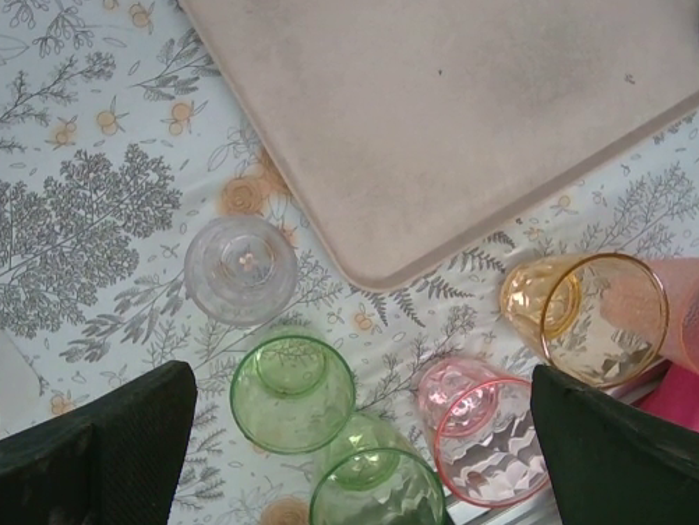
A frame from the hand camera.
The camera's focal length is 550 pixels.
Seen in this image, does the gripper lie right or left of the pale pink tray at <422, 102>?
Answer: left
Would the gripper fingertips overshoot the pale pink tray at <422, 102> given a forward move of 10 cm?
Answer: no
